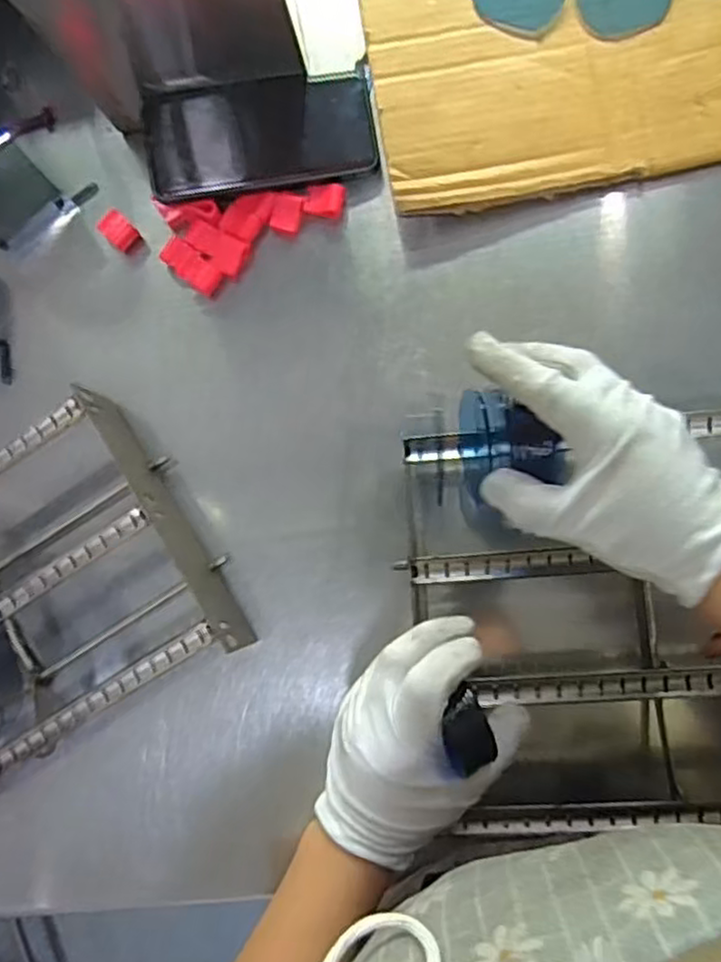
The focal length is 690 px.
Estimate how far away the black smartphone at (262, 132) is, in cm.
49.3
